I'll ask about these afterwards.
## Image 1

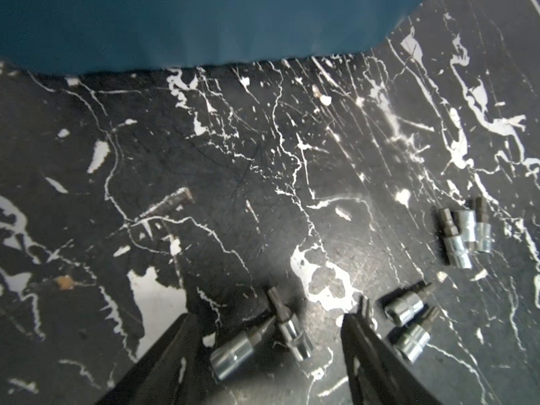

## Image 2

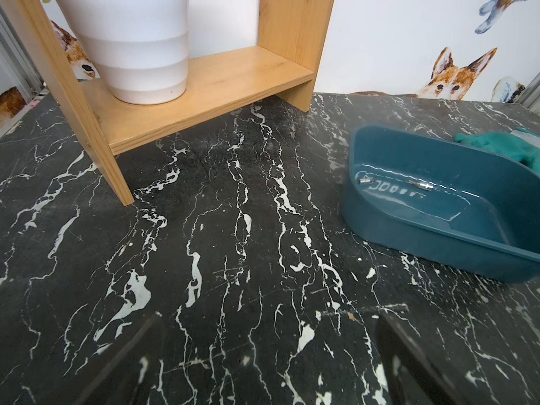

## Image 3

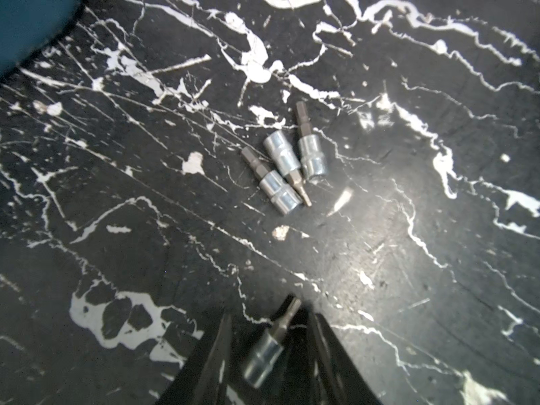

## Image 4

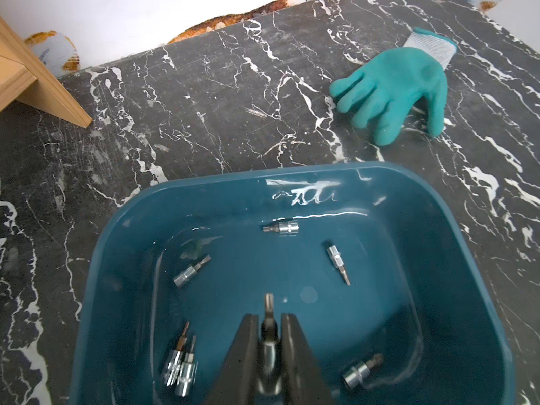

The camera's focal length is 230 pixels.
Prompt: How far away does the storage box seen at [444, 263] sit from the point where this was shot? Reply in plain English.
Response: 0.167 m from the camera.

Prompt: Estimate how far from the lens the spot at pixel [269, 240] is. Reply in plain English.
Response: 0.212 m.

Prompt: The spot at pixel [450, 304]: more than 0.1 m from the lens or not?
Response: yes

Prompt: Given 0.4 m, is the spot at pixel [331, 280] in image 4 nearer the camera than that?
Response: yes

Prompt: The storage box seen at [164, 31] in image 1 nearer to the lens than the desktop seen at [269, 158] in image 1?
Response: yes

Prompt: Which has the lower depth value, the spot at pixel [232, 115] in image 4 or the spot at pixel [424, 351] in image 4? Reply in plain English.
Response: The spot at pixel [424, 351] in image 4, it seems.

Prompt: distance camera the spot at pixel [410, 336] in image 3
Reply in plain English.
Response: It's roughly 0.098 m from the lens.

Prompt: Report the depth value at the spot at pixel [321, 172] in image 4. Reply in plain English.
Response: Approximately 0.174 m.

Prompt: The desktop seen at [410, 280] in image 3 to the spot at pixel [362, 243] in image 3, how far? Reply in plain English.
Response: It's about 0.026 m.

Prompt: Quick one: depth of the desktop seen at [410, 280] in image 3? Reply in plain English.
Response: Somewhere near 0.101 m.

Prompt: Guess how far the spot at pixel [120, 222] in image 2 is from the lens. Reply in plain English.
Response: Close to 0.257 m.

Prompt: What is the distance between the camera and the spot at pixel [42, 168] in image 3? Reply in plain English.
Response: About 0.106 m from the camera.

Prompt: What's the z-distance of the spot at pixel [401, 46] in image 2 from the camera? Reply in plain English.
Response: Somewhere near 0.499 m.

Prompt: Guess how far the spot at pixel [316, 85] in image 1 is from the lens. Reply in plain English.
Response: Estimated at 0.134 m.

